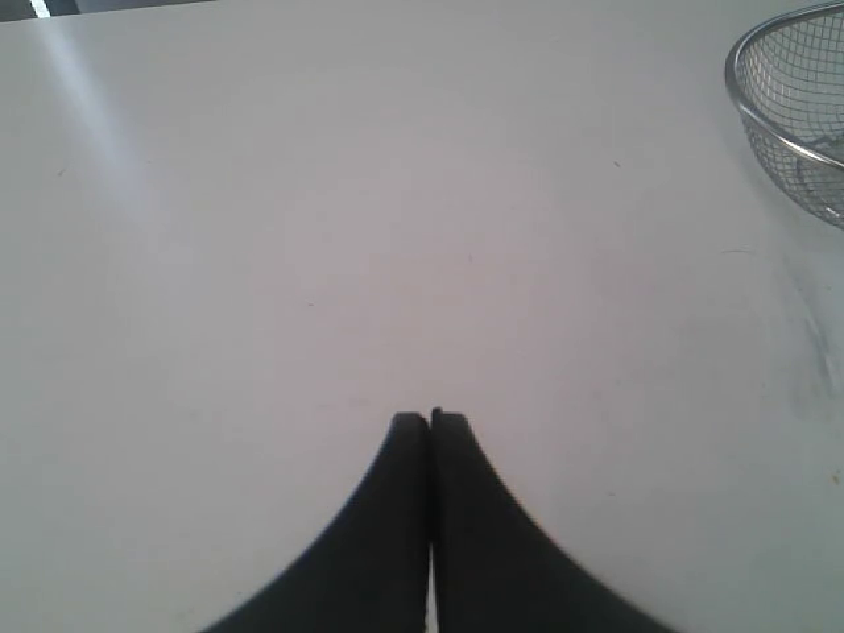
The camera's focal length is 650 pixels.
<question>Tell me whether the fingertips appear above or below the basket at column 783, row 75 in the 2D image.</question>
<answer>Below.</answer>
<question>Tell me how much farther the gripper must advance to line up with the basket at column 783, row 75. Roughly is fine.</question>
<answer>32 centimeters.</answer>
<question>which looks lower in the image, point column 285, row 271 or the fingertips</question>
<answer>The fingertips.</answer>
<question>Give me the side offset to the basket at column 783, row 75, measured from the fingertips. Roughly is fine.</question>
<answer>22 centimeters right.</answer>
